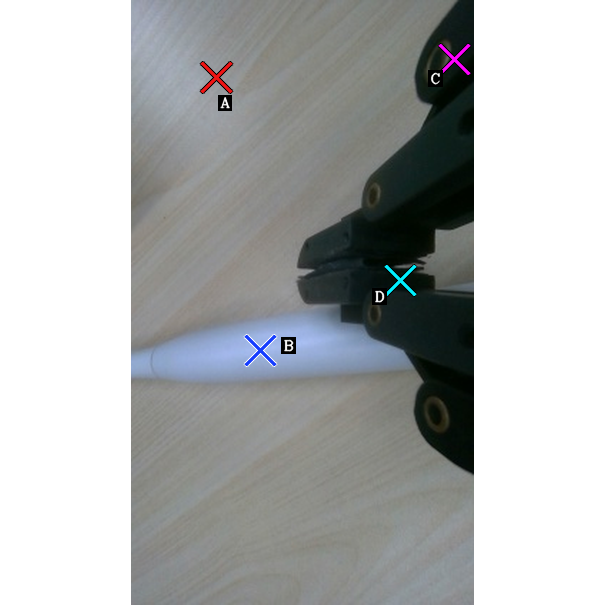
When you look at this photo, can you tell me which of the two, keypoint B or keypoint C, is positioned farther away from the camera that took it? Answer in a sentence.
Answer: Of keypoint B and keypoint C, the one with the larger depth is keypoint B.
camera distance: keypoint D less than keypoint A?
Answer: Yes
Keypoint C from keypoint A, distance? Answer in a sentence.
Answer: The straight-line distance between keypoint C and keypoint A is 15.4 cm.
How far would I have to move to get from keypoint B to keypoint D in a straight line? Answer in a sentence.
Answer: The direct distance between keypoint B and keypoint D works out to 5.6 cm.
